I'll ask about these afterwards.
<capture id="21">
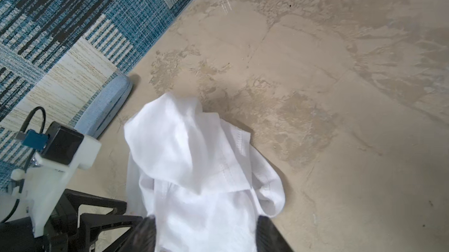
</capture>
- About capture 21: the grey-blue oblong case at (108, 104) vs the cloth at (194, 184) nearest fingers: the cloth
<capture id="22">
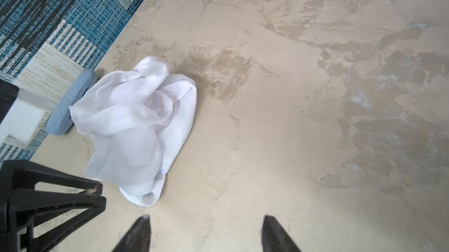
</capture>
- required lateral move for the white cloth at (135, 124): left
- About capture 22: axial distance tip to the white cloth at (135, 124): 17.9 centimetres
